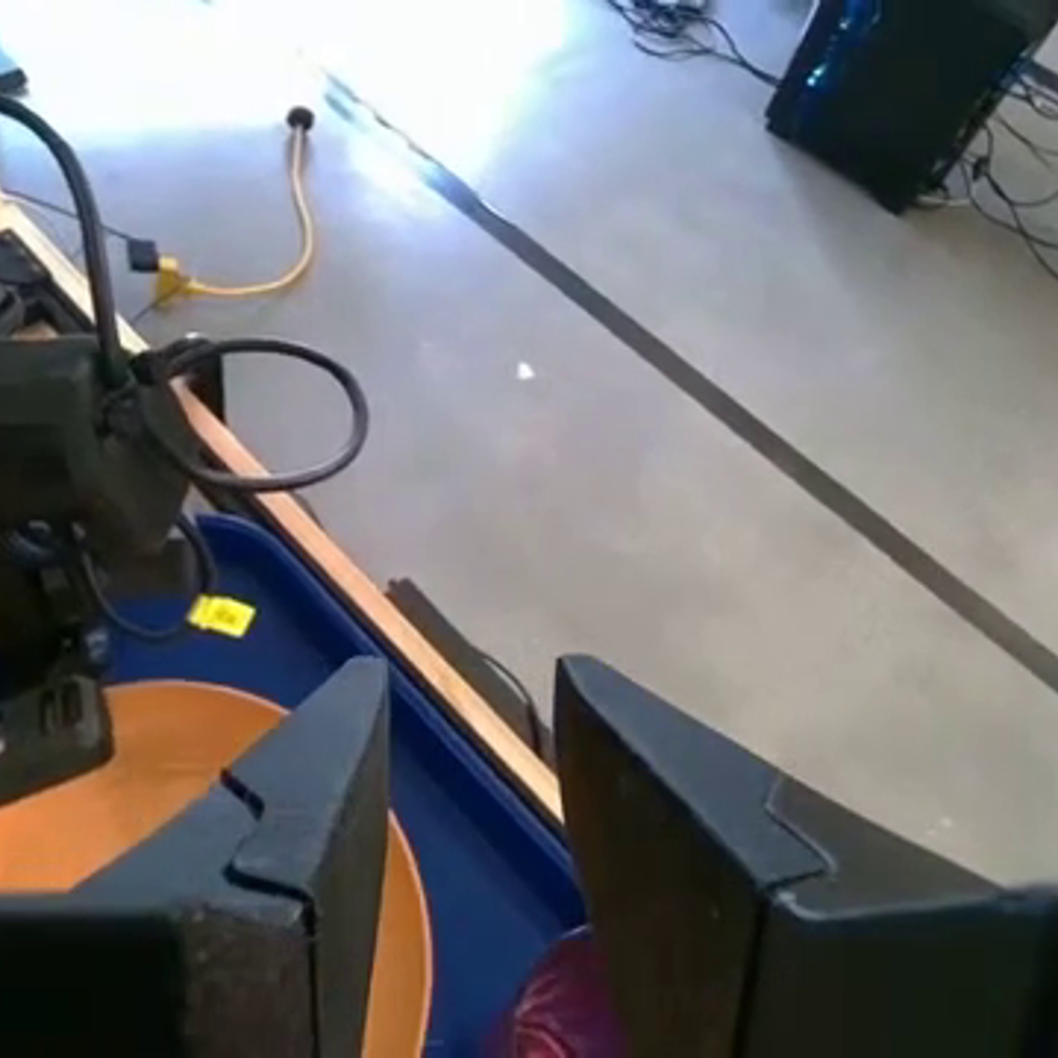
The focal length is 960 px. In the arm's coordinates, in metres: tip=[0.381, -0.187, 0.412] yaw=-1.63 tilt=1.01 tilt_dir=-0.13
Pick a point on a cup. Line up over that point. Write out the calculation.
Cup: at (565, 1003)
Spot straight below the gripper: below the picture
Gap right in the picture ≈ 0.080 m
Gap up in the picture ≈ 0.017 m
Picture right, in the arm's axes = (cos(yaw), sin(yaw)) = (cos(-1.63), sin(-1.63)) = (-0.059, -0.998)
Picture up, in the arm's axes = (-sin(yaw), cos(yaw)) = (0.998, -0.059)
Move = gap right × picture right + gap up × picture up = 0.080 × (-0.059, -0.998) + 0.017 × (0.998, -0.059) = (0.012, -0.081) m
Goal = tip + move = (0.381, -0.187) + (0.012, -0.081) = (0.393, -0.268) m
Length of the move = √(0.012² + (-0.081)²) = 0.082 m
Lined up before the move (within 0.02 m)? 0.082 ≥ 0.02, so no
